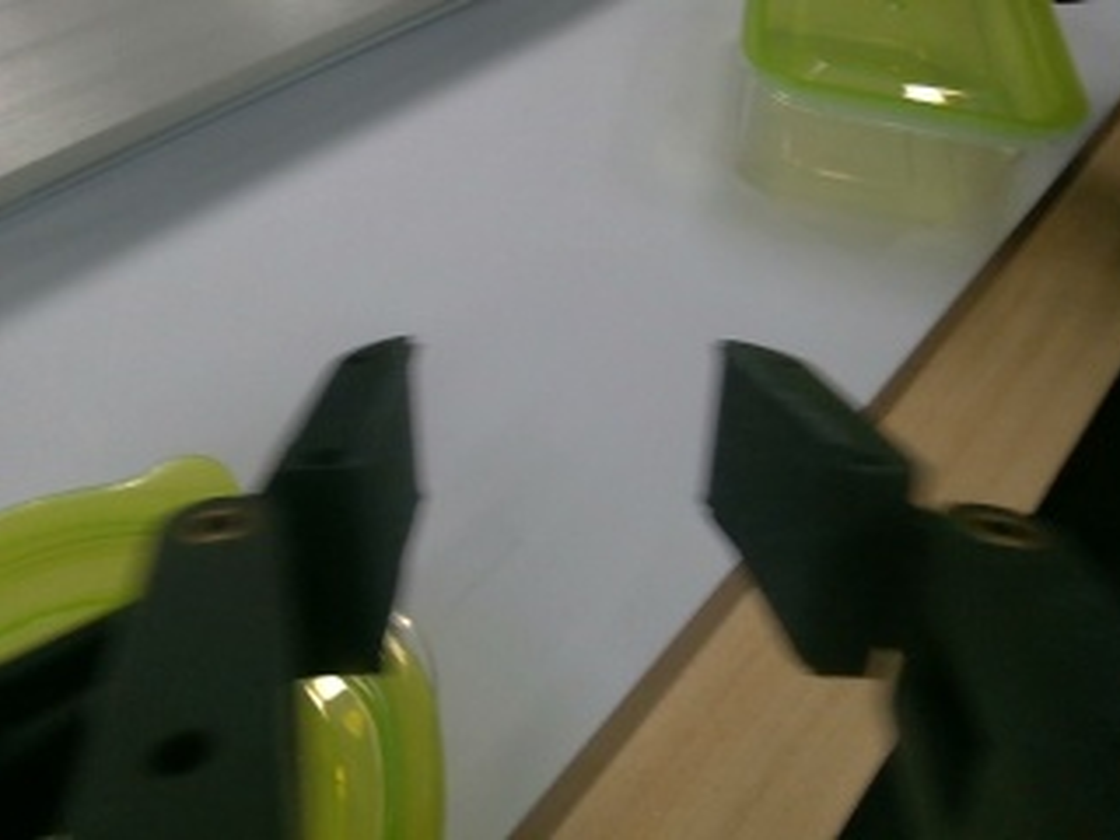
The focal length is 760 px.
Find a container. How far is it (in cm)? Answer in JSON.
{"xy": [904, 89], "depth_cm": 24.2}
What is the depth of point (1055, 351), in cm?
27.1
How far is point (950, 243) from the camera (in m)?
0.281
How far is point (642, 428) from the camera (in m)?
0.223
